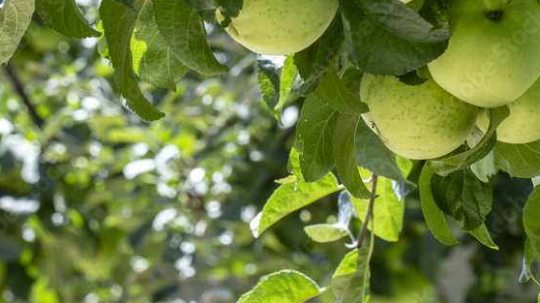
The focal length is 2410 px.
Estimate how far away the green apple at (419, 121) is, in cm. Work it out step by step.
Edges: (362, 115), (477, 115)
Actual span ≈ 6.5 cm
Span in pixels = 477 - 362 = 115 px
Depth = focal length * actual span / span in pixels = 2410 * 6.5 / 115 = 136.2 cm
